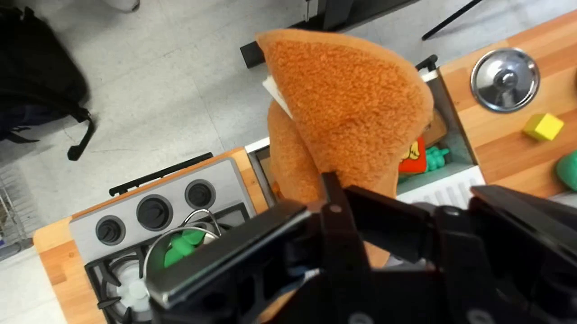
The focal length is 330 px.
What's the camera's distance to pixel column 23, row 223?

Around 111.3 cm.

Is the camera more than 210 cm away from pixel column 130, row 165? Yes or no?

No.

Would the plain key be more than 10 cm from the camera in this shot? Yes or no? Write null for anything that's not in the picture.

null

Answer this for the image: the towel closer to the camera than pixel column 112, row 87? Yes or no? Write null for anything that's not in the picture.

Yes.

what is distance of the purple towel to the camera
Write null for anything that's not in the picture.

null

